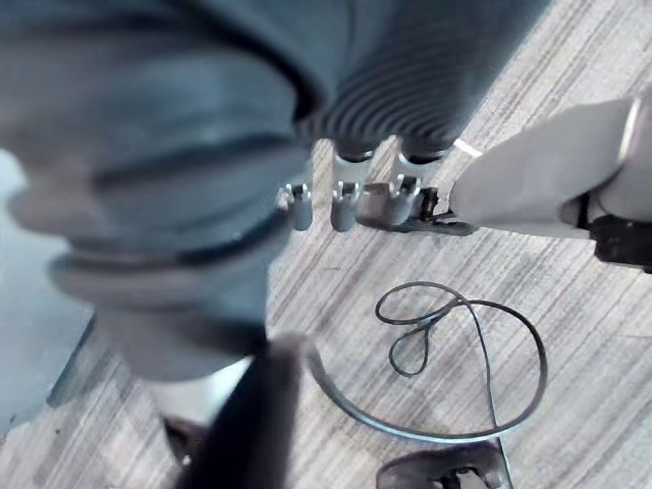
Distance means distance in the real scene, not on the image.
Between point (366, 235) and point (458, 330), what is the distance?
0.216 m

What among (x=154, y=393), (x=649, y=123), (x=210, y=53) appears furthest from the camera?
(x=649, y=123)

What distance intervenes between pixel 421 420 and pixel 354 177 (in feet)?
1.601

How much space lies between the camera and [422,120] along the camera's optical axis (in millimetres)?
67

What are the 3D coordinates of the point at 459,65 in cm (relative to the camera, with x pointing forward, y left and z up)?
(4.8, -2.2, 3.0)

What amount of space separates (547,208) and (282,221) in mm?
163

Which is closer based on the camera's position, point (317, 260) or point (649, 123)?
point (649, 123)

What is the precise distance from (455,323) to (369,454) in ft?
0.859

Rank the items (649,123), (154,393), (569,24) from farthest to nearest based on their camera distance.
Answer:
(569,24) → (649,123) → (154,393)

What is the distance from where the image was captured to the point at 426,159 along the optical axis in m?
0.114

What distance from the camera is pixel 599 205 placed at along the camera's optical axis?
142 millimetres

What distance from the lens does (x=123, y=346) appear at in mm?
61

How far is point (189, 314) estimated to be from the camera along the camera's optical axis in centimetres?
5.8

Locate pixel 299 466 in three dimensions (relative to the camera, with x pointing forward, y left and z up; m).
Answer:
(0.534, 0.033, -0.360)

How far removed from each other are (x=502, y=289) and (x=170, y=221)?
0.552 metres

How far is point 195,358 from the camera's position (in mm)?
63

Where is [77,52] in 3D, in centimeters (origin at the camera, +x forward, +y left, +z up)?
(3.1, 2.4, 2.1)

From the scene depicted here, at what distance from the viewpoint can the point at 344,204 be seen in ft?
0.561

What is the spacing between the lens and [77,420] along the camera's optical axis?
600mm

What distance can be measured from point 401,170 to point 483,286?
44.8cm

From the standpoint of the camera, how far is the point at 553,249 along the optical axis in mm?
483

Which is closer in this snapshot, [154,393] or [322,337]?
[154,393]

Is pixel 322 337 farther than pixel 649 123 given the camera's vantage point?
Yes
